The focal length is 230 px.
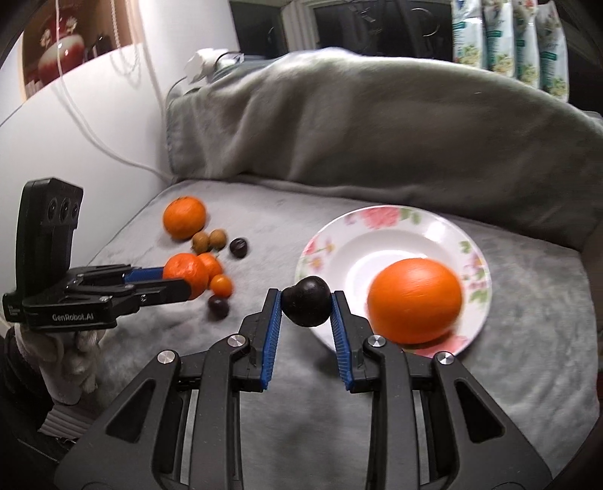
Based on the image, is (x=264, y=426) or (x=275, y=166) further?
(x=275, y=166)

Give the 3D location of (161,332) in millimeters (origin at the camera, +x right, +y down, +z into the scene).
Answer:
(-158, 105, 208)

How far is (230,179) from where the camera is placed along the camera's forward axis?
1.439 ft

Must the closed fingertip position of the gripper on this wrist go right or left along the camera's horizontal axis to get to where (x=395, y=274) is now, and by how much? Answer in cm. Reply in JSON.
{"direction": "right", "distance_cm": 6.4}

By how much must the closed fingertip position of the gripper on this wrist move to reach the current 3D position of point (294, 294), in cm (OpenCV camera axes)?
(-0.6, -0.8, -1.5)

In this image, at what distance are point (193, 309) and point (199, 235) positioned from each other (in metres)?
0.105

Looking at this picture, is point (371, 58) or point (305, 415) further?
point (371, 58)

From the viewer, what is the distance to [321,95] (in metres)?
0.256

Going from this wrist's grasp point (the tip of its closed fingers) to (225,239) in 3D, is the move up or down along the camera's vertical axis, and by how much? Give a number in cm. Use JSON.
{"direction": "up", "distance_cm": 3.5}

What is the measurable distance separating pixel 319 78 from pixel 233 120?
0.163 m

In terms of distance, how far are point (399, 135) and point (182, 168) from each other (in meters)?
0.439

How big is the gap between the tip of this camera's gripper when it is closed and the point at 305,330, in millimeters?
80

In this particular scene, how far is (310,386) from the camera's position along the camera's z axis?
0.155 meters

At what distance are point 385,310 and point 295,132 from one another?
0.908ft

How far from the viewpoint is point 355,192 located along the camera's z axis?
0.331 m

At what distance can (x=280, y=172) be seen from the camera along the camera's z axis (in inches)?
15.37

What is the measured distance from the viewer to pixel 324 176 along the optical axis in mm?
345

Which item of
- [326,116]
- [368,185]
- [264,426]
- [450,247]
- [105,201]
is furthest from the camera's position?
[105,201]

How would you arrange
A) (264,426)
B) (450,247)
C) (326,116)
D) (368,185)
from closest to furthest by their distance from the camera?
(264,426) < (450,247) < (326,116) < (368,185)

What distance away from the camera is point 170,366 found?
0.197 ft

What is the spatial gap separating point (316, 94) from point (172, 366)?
1.018 feet

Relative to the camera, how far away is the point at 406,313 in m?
0.134

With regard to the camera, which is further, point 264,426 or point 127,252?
point 127,252

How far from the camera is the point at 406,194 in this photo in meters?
0.298

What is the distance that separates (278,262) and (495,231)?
28.7cm

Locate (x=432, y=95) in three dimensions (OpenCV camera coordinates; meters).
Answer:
(0.143, -0.157, 0.192)

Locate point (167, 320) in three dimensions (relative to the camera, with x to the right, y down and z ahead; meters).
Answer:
(-0.155, 0.094, 0.221)
